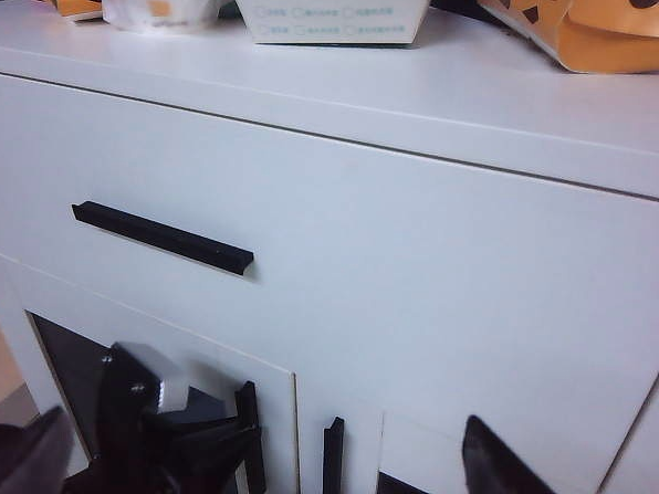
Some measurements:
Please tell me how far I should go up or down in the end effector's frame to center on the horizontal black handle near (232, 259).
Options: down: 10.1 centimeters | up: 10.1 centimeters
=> down: 10.1 centimeters
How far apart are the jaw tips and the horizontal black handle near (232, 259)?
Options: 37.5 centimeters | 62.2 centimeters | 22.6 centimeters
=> 22.6 centimeters
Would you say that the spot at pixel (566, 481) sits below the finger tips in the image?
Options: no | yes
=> yes
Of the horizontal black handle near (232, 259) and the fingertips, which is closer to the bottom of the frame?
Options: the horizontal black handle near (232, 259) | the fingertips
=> the fingertips
